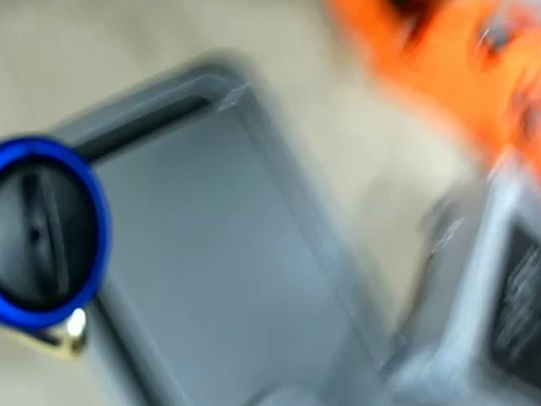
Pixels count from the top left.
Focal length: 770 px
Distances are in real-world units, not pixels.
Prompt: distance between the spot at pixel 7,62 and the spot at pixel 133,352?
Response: 10.8 cm

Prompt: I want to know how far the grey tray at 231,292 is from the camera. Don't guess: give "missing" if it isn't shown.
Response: 26.2 cm

